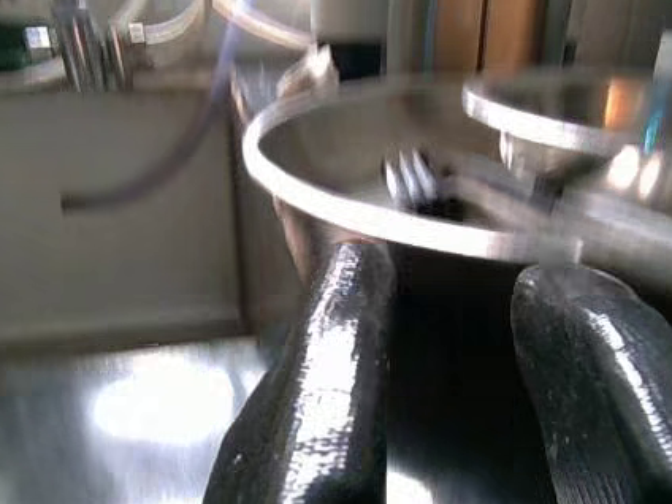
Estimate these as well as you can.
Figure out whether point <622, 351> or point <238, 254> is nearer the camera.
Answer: point <622, 351>
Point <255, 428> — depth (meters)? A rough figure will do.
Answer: 0.06m
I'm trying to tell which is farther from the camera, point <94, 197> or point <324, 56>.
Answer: point <94, 197>
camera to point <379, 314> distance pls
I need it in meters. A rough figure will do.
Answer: 0.08m
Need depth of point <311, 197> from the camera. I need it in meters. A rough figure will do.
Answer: 0.17m
